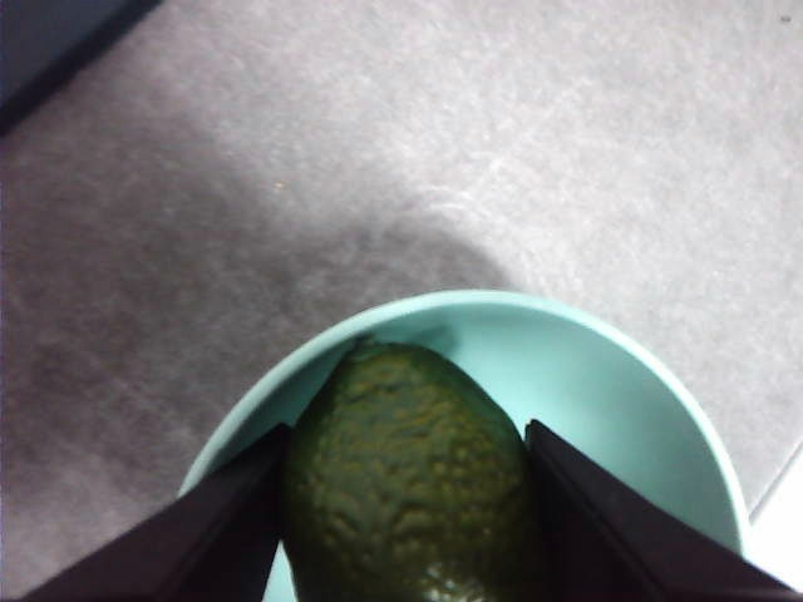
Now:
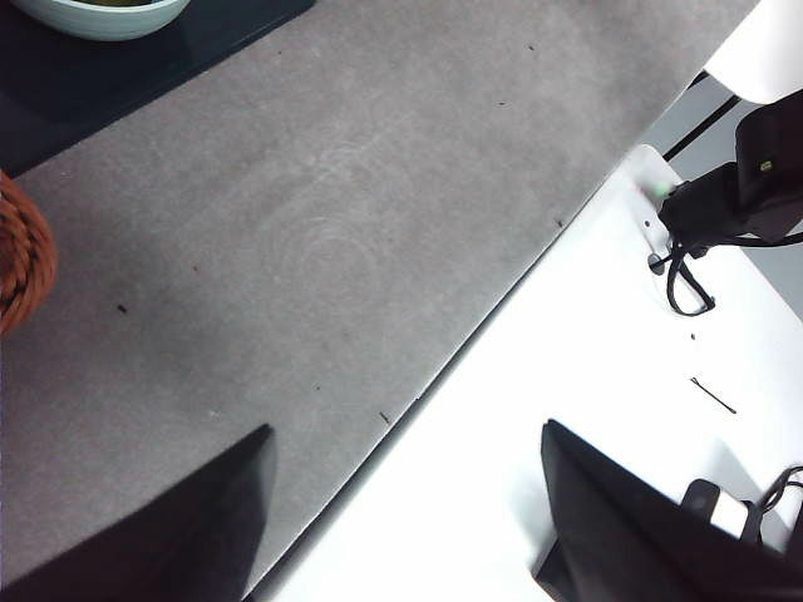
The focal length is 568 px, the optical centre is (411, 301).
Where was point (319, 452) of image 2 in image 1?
out of view
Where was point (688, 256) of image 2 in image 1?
out of view
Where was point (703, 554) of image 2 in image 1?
on the gripper
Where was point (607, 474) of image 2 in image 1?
on the gripper
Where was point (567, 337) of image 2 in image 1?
out of view
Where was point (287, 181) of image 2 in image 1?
[292, 313]
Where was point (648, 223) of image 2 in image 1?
out of view
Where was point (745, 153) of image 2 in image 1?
out of view
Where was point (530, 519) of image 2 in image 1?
out of view
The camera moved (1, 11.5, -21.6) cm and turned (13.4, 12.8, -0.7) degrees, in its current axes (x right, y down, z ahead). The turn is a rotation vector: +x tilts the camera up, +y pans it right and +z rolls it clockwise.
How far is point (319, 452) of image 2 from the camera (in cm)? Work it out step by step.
In image 1: out of view, so can't triangulate
Depth ~ 32.6 cm
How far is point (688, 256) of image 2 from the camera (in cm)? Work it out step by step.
In image 1: out of view, so can't triangulate
Depth ~ 51.5 cm
